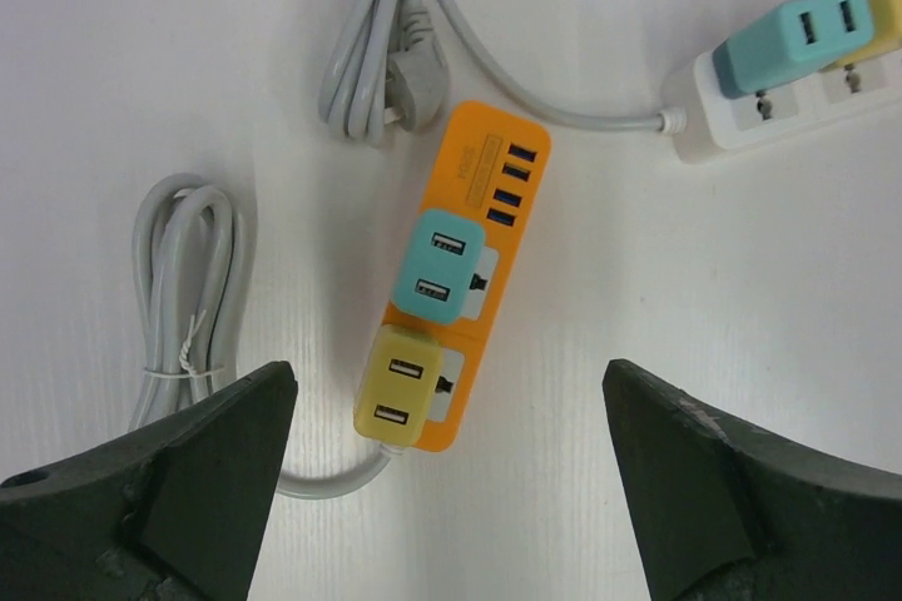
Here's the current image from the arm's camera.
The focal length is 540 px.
<question>How far is the teal plug at x=811, y=31 from my fingertips, in mm?</question>
<answer>202mm</answer>
<question>Which way is the yellow plug at x=405, y=363 from the gripper, left or right?</question>
<answer>left</answer>
<question>tcp to the yellow plug at x=405, y=363 along the approach axis, how far
I need it in mm.</question>
<answer>30mm</answer>
